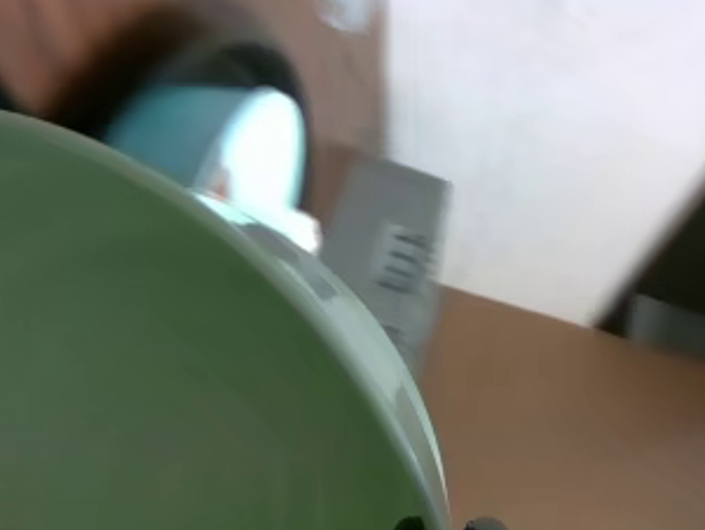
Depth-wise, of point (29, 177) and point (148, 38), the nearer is point (29, 177).
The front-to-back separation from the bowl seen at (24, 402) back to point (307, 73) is 41.3cm.
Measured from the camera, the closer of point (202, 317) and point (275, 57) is point (202, 317).
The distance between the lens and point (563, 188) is 88.6cm.
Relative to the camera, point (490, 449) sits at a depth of 118.4cm.
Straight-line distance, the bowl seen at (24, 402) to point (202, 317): 3.5cm.
